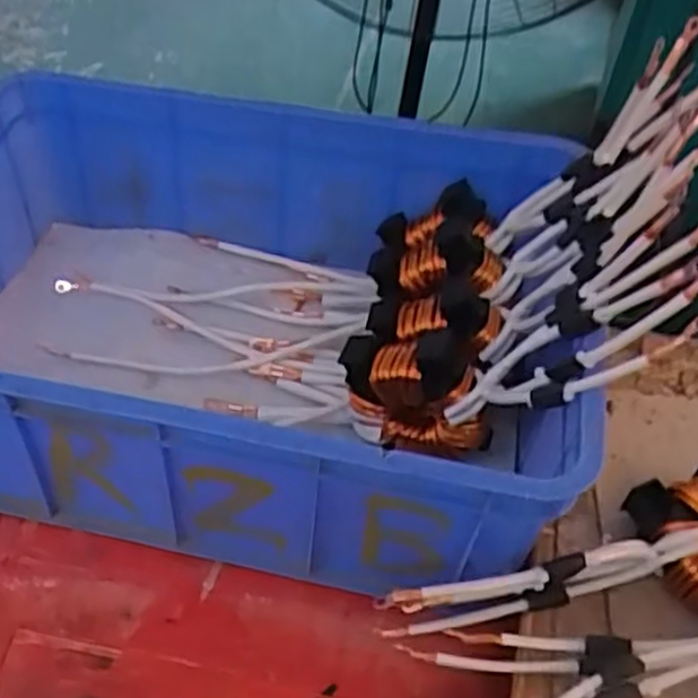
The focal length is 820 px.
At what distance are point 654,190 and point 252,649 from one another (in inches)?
18.40

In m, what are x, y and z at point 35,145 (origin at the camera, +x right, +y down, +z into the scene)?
(-0.355, -0.230, 0.919)

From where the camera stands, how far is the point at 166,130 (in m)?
0.888

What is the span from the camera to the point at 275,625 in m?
0.663

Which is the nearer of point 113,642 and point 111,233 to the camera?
point 113,642

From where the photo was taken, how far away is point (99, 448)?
2.054ft

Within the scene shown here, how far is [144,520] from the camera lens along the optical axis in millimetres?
690

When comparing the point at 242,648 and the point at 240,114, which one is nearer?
the point at 242,648

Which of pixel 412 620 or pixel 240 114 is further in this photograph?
pixel 240 114

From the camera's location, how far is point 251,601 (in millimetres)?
676

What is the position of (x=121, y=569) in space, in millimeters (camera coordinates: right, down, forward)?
(-199, 193, 685)

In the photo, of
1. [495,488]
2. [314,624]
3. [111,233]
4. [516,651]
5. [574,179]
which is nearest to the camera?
[495,488]

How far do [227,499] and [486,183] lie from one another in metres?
0.431

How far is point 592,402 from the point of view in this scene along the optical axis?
23.74 inches

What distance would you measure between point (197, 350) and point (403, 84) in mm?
1165

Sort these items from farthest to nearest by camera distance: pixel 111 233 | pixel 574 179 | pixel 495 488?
pixel 111 233
pixel 574 179
pixel 495 488

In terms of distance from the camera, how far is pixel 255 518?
65.6 cm

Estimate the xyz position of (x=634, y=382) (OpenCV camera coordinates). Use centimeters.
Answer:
(27.0, 3.4, 82.0)

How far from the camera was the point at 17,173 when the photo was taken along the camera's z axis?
93.5cm

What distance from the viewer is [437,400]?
70.1cm

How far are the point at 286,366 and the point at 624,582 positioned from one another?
1.209 feet

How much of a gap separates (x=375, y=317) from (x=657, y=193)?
0.276 meters

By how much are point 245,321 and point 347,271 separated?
12.6 cm
